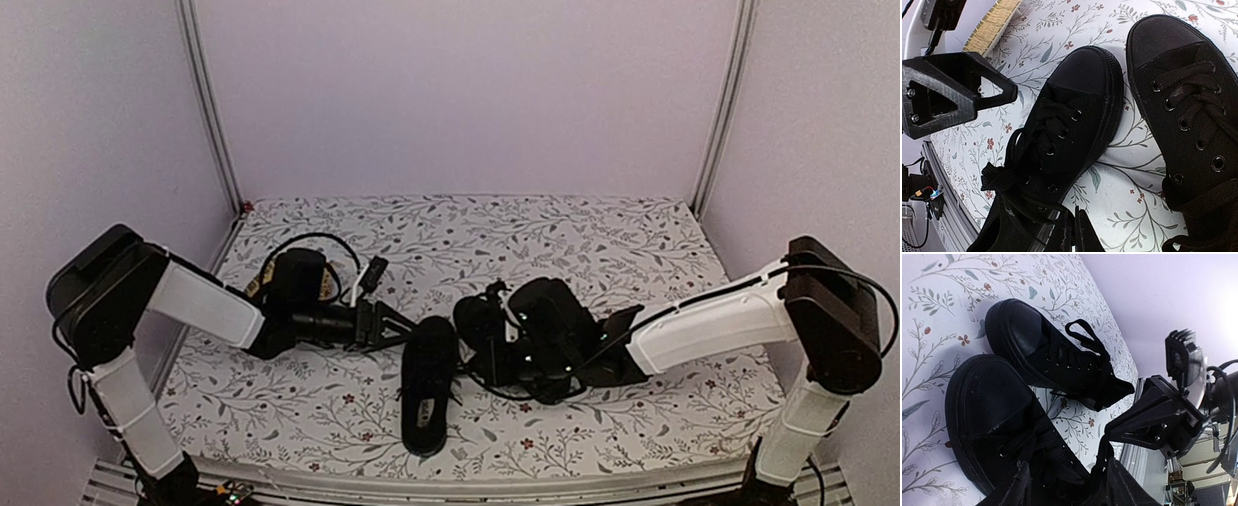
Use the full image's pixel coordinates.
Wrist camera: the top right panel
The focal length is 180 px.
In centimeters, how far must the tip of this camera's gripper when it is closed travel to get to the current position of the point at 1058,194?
4.5

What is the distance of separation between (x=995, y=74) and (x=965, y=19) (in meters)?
0.544

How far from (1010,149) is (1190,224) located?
0.156 m

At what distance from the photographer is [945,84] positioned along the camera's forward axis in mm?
97

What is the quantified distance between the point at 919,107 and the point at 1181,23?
0.221 metres

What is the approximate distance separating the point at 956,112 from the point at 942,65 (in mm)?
71

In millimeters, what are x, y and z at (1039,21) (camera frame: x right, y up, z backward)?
(-55, 183, -277)

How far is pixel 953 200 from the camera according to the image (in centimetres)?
28.9

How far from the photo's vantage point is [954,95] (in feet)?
0.324

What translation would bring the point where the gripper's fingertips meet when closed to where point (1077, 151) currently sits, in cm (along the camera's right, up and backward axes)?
(0.4, 3.2, -4.1)

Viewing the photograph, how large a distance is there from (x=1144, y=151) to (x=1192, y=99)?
6.6 centimetres

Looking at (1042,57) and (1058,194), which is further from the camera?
(1042,57)

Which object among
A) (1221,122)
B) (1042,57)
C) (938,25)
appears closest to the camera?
(1221,122)

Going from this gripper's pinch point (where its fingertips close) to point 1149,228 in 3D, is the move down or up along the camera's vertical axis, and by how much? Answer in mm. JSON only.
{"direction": "down", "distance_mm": 35}

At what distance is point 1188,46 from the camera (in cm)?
10.1

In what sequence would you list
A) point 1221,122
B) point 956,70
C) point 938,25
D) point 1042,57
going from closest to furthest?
point 1221,122
point 938,25
point 956,70
point 1042,57

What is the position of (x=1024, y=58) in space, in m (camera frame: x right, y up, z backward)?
(-0.074, 0.106, -0.266)

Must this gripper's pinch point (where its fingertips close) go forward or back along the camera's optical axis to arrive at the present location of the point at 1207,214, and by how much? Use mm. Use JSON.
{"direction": "back", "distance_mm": 30}

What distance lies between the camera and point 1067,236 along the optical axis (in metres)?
0.067

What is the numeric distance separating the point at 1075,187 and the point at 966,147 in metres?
0.236

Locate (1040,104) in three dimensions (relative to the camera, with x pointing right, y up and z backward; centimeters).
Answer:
(-2.8, 1.9, -16.4)

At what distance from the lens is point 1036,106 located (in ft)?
0.579

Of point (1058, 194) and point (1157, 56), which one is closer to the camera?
point (1157, 56)

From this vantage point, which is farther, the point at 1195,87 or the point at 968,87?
the point at 968,87

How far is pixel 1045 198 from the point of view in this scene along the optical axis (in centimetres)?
13.0

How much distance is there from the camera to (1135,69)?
0.127 m

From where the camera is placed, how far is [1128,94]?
16.4 cm
